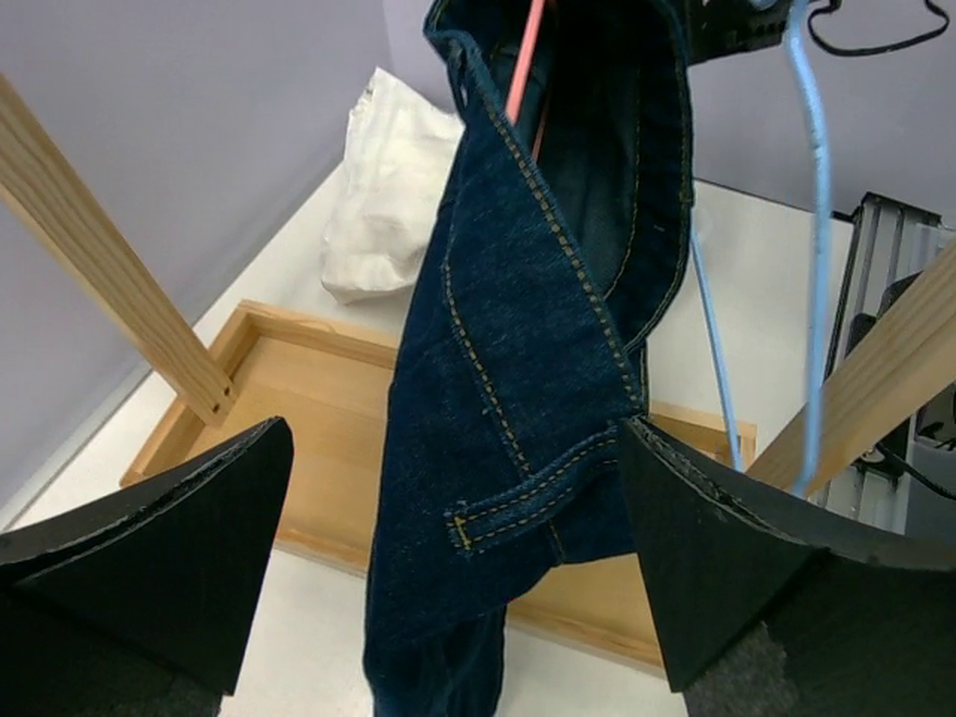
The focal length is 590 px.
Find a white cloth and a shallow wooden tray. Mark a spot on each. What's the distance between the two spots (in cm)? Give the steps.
White cloth: pixel (399, 141), depth ≈ 65.3 cm
Shallow wooden tray: pixel (306, 369), depth ≈ 67.0 cm
Offset across the image ≈ 27.7 cm
Depth offset = 67.0 - 65.3 = 1.7 cm
Distance = sqrt(offset across the image^2 + depth offset^2) = sqrt(27.7^2 + 1.7^2) = 27.8 cm
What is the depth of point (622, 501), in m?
0.16
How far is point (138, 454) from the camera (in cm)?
56.9
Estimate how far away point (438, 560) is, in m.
0.15
